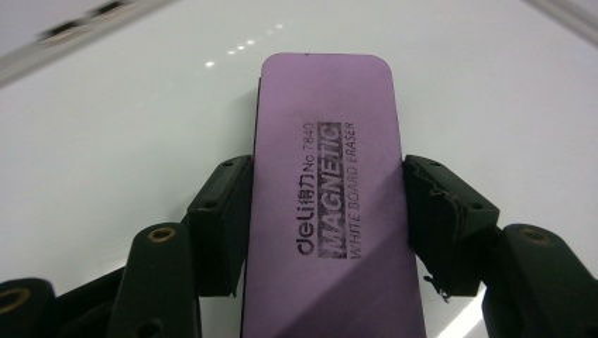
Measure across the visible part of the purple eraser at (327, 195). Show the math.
True span ≈ 4.4 cm
Edge pixels: (254, 195), (404, 195)
Apparent span = 404 - 254 = 150 px
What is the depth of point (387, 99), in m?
0.10
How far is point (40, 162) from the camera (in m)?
0.13
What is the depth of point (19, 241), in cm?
12.0
